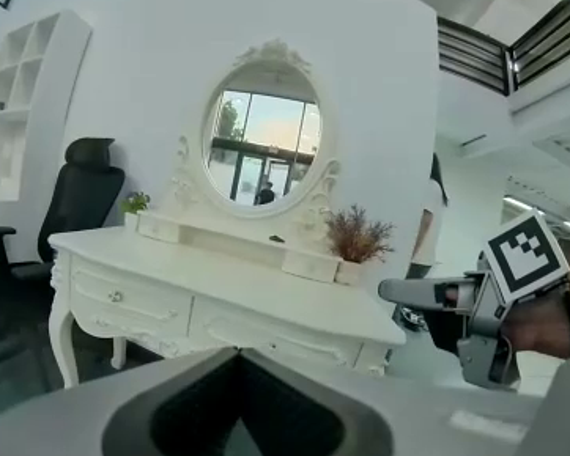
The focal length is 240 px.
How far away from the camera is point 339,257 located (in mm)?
807

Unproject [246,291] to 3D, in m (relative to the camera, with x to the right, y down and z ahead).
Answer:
(-0.089, 0.153, 0.551)

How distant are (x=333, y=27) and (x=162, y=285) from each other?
1150 mm

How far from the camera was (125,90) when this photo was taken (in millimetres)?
929

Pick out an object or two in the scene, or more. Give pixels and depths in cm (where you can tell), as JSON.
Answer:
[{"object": "oval mirror", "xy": [263, 147]}, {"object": "drawers", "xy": [140, 304], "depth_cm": 50.6}]

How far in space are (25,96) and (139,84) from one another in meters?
0.744

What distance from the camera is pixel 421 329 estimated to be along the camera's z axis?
2848mm

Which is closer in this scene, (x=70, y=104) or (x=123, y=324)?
(x=123, y=324)

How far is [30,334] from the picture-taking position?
65.3cm

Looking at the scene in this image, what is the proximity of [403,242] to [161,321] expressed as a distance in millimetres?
870

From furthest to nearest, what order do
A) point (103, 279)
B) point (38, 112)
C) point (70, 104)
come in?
point (70, 104) → point (38, 112) → point (103, 279)

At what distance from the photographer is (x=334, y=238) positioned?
839mm

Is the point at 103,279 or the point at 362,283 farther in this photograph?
the point at 362,283

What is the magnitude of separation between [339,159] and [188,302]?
713mm

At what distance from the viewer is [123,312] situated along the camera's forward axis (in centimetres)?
50.2

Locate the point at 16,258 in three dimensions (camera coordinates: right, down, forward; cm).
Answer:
(-140.6, 16.9, 76.5)

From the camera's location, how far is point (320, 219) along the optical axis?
872mm

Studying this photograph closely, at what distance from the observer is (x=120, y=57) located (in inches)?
36.24
